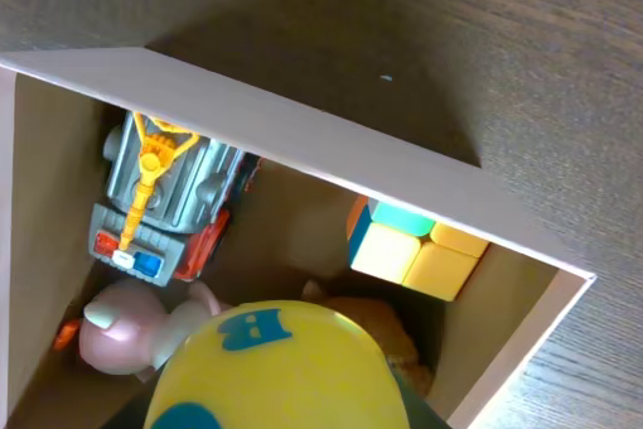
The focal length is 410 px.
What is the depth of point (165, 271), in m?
0.175
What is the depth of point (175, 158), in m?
0.152
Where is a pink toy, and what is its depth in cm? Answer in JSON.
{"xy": [131, 336], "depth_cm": 21.8}
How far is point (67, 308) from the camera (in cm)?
21.4
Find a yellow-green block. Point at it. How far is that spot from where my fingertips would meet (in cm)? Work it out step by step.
Where the fingertips would meet: at (276, 367), depth ≈ 9.5 cm
Yellow-green block: at (441, 268), depth ≈ 17.6 cm
Ahead = object depth - fingertip depth = 17.6 - 9.5 = 8.1 cm
Right of the fingertips ≈ 7.1 cm
Down from the fingertips ≈ -1.3 cm
Distance = √(ahead² + right² + down²) = √(8.1² + 7.1² + (-1.3)²) = 10.8 cm
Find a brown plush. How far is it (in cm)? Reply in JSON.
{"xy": [370, 312], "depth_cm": 19.4}
